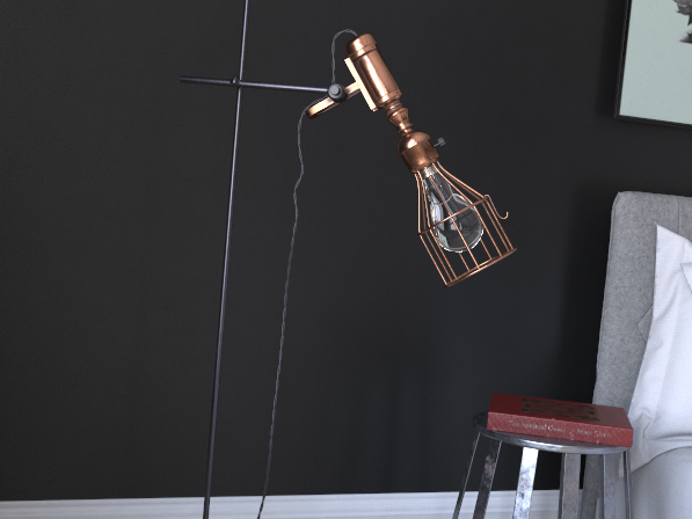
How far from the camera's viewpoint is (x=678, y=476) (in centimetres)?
278

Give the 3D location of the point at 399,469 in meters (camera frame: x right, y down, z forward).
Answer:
(0.16, 0.64, 3.09)

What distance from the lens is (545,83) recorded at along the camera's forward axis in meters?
3.13

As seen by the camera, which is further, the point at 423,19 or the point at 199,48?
the point at 423,19

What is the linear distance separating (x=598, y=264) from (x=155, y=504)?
1.54 meters

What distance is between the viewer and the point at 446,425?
313 centimetres

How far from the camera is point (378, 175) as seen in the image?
9.79 ft

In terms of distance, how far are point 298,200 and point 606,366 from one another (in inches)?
42.6

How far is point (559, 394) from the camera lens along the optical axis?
325cm

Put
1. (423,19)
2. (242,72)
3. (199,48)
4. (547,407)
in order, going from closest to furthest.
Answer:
(242,72), (547,407), (199,48), (423,19)

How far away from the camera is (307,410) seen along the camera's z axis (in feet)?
9.76

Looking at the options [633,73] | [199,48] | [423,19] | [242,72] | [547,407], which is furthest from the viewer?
[633,73]

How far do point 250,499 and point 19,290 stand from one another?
0.87 metres

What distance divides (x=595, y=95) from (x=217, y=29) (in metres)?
1.20

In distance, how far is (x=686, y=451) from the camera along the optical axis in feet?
9.37

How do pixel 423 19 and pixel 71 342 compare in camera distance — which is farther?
pixel 423 19

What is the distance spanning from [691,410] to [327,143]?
129 cm

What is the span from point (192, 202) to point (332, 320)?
53 centimetres

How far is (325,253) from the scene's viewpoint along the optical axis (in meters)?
2.95

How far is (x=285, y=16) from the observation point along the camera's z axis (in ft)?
9.35

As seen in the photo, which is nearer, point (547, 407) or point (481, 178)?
point (547, 407)

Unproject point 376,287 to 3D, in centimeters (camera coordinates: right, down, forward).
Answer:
(9, 8, 301)

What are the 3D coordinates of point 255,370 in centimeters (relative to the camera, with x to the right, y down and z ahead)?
(-26, 31, 291)
